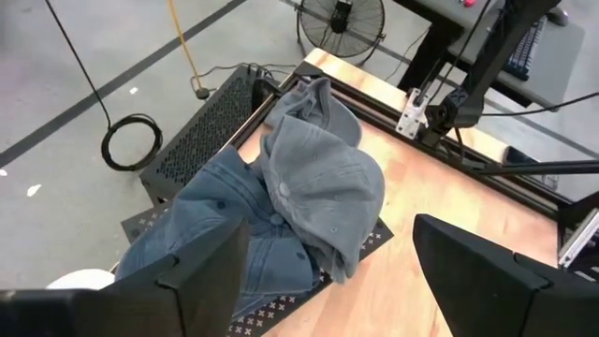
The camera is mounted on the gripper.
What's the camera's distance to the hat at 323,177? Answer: The hat at 323,177 sits about 0.355 m away.
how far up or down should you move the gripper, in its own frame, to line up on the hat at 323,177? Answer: Move the gripper 0.072 m down.
